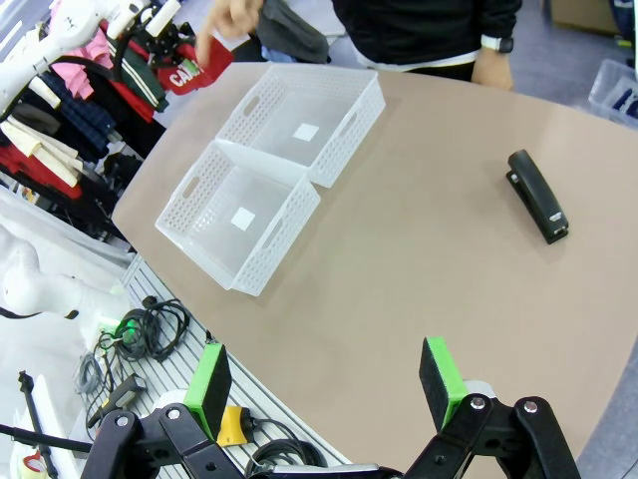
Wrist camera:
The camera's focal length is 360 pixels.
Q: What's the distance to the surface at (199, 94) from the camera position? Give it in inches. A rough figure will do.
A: The surface at (199, 94) sits about 40 inches away.
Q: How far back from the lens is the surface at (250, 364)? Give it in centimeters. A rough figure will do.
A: I'd estimate 53 centimeters.
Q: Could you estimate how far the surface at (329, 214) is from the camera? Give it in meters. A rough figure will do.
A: 0.58 meters, roughly.
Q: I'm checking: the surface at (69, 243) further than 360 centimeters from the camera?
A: nope
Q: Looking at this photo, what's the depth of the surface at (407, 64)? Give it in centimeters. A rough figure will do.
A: I'd say 71 centimeters.
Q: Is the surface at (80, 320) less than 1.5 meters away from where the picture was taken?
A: yep
